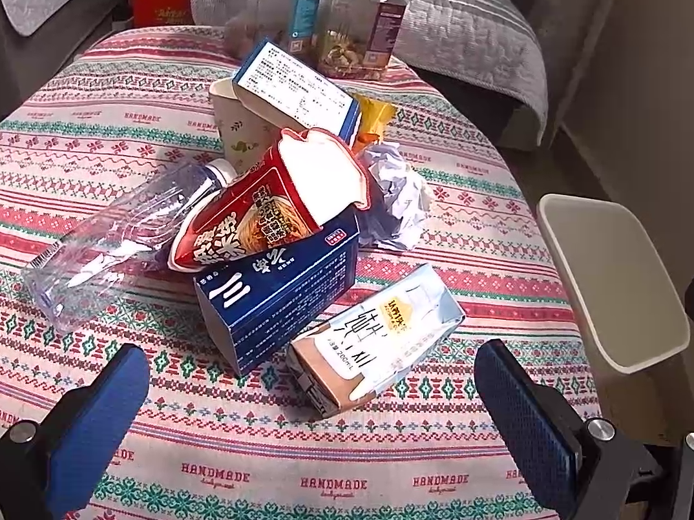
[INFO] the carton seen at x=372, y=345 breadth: 5.5 cm
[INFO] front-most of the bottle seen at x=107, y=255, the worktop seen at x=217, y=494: the worktop
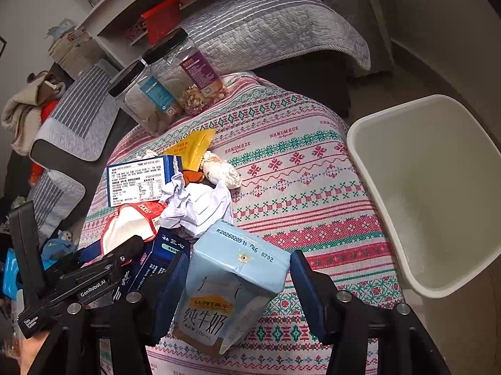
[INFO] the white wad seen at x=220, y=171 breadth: 3.1 cm
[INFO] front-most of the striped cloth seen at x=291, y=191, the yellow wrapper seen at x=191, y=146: the striped cloth
